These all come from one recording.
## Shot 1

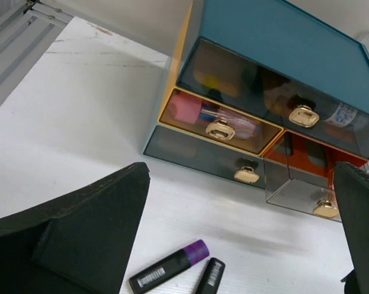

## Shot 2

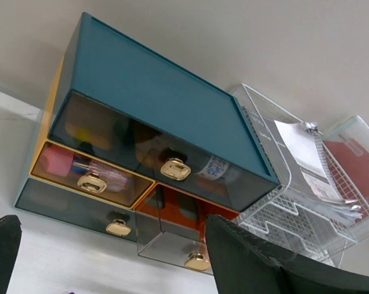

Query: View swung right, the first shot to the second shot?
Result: yes
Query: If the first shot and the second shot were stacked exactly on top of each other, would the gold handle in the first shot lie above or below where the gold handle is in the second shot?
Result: above
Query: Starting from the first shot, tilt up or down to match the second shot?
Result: up
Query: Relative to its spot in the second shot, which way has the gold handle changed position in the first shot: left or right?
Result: right
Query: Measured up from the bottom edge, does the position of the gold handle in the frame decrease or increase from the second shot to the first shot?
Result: increase
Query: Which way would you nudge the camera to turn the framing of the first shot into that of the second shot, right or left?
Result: right
